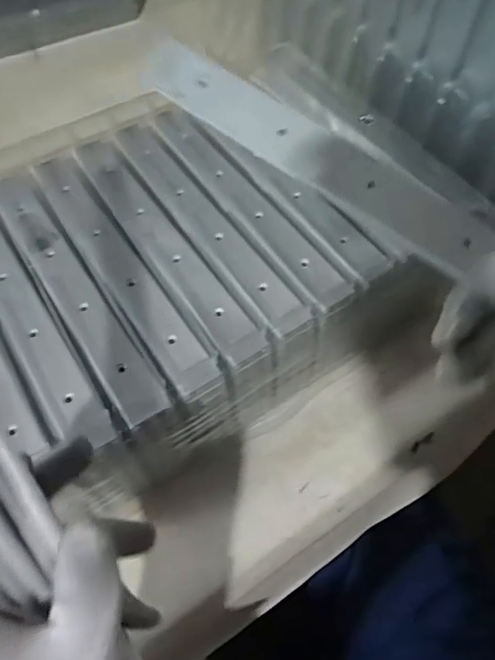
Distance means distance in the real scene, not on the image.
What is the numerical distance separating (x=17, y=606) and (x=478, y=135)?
45.2 cm

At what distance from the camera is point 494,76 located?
400mm

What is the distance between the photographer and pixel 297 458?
420 mm

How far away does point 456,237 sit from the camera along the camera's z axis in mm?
277

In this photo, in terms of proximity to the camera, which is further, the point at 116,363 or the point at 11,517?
the point at 116,363

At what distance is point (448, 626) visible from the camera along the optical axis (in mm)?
461

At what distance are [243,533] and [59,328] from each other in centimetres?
20.4

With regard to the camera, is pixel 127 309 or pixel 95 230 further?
pixel 95 230

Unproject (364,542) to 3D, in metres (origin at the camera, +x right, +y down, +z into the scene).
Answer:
(0.120, 0.218, 0.524)

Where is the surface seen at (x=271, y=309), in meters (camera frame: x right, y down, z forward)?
(0.017, -0.015, 0.367)

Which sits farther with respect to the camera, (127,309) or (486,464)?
(486,464)

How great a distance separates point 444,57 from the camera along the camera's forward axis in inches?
16.74

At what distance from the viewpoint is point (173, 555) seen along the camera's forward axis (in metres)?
0.39

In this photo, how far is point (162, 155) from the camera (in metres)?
0.45

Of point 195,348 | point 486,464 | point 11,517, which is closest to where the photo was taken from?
point 11,517

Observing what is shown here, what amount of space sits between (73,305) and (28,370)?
0.185 feet

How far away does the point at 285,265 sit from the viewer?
0.39 meters

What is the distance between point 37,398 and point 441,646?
404 mm

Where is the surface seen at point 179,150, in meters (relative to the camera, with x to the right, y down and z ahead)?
(-0.060, -0.157, 0.449)

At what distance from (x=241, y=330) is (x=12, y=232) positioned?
0.20m

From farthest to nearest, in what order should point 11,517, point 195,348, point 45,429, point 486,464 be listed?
point 486,464 > point 195,348 > point 45,429 > point 11,517

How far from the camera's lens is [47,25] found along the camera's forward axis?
0.67 m

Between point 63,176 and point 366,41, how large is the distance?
0.30 meters
